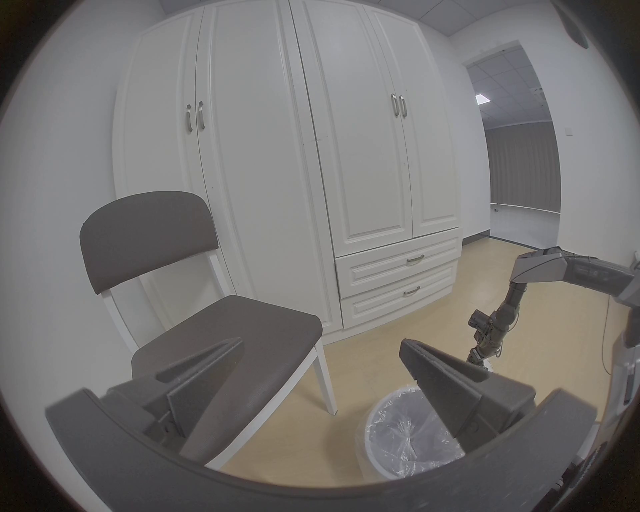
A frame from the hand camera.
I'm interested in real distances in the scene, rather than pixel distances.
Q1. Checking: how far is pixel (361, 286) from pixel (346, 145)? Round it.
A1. 22 in.

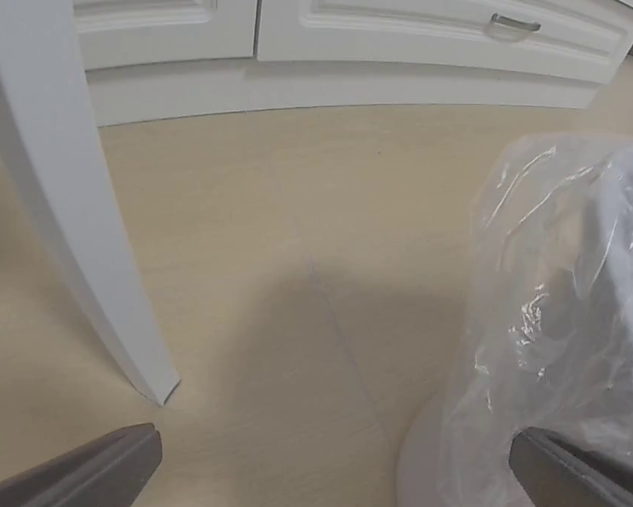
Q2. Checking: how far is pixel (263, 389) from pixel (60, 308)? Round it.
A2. 7 in.

